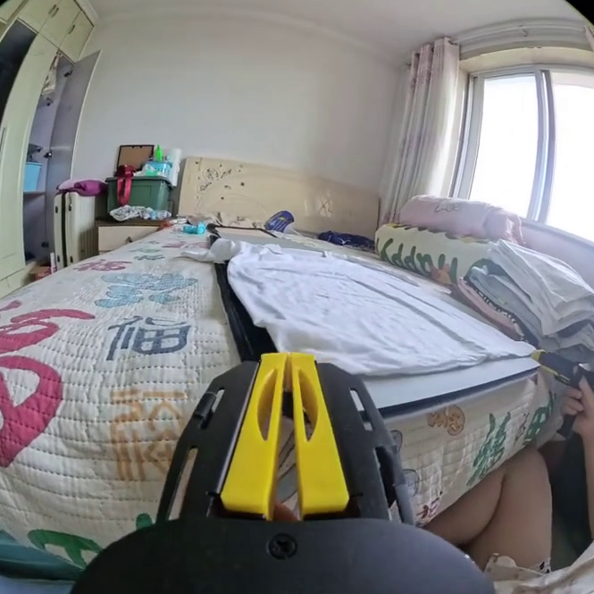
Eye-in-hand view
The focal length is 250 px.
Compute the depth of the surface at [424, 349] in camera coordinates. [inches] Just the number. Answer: 16
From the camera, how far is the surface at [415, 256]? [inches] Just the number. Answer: 80
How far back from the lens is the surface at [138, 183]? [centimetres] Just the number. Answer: 252
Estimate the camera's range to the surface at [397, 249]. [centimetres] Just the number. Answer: 226
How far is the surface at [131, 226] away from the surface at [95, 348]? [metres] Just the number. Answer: 2.69
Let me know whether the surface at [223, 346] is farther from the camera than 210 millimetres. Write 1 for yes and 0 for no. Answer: 1
